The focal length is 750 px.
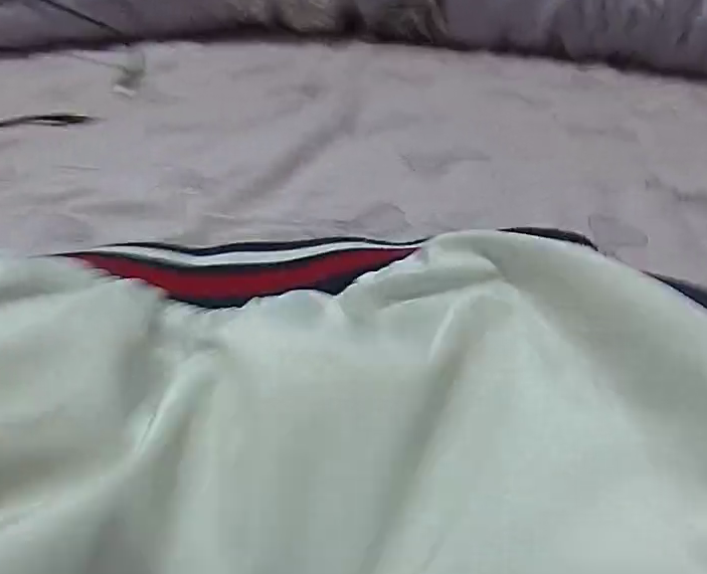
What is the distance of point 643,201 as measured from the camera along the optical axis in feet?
1.342

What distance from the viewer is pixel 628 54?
0.673 meters

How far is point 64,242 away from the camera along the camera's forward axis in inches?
13.52

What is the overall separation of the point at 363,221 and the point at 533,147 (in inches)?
6.47

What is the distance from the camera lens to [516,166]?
1.426 feet

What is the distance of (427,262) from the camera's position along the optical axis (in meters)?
0.195

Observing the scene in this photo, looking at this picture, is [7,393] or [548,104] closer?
[7,393]

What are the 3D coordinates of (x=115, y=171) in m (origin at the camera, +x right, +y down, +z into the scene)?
(-0.134, -0.070, 0.419)

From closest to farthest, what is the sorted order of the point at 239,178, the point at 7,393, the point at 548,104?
the point at 7,393 → the point at 239,178 → the point at 548,104

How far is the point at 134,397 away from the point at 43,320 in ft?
0.099

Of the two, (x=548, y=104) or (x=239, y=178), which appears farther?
(x=548, y=104)

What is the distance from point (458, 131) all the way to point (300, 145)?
0.106 metres

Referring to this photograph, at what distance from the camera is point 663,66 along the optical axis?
0.677 m

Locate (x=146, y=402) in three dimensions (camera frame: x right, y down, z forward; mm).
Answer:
(-44, 24, 157)

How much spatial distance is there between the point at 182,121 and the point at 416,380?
0.377 meters

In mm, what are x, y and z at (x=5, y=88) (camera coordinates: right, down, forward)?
(-296, -188, 604)

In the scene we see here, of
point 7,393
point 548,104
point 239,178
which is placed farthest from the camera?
point 548,104

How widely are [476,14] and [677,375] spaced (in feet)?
1.871

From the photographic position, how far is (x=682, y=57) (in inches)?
26.13

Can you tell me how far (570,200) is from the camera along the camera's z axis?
0.401 metres

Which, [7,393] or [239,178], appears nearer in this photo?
[7,393]

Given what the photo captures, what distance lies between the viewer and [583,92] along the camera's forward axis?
586 millimetres

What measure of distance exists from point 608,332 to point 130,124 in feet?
1.318
